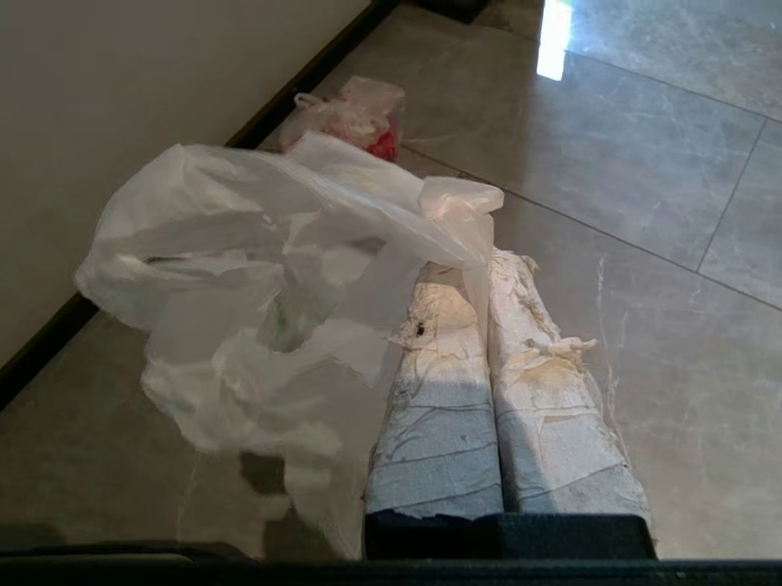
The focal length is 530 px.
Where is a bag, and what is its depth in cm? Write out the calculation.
Position in the image: (358, 115)
Opposite edges: (295, 111), (400, 121)
Span in the image = √((400 - 295)² + (121 - 111)²) = 105 px
Real span ≈ 17.4 cm
Distance = focal length × real span / span in the image = 530 × 17.4 / 105 = 87.8 cm
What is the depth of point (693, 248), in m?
0.807
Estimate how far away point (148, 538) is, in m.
0.661
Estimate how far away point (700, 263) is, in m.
0.795
